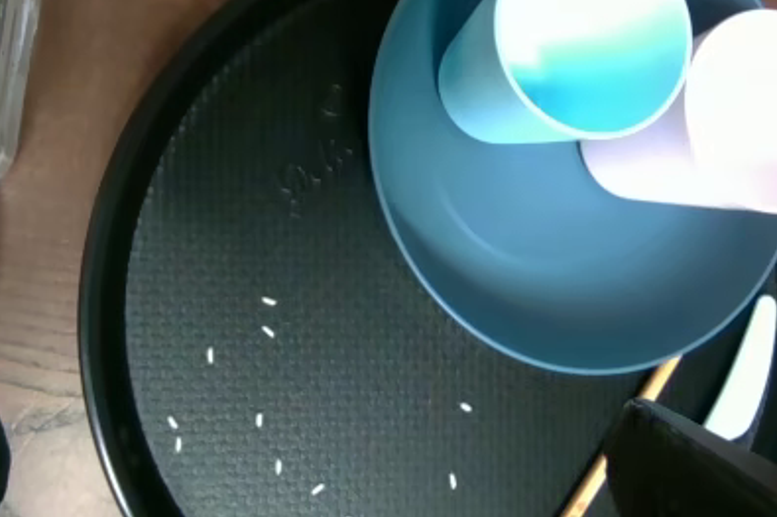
Query: The round black tray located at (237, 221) — depth? Answer in cm.
Result: About 28.4 cm.
Query: How much lateral travel brings the tool tip in line with the pink cup located at (748, 148)? Answer in cm.
Result: 16.3 cm right.
Query: If the jaws kept going straight ahead, would they pass within 3 cm of the round black tray? True or false?
Result: False.
Query: Compute the left/right, up/down and forward/back components of the move to the light-blue cup located at (565, 63), in the hand frame. Answer in cm.
Result: 10.8 cm right, 1.0 cm up and 19.7 cm forward.
Query: Does the dark-blue plate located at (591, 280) appear on the left or right relative to the tool tip?
Result: Right.
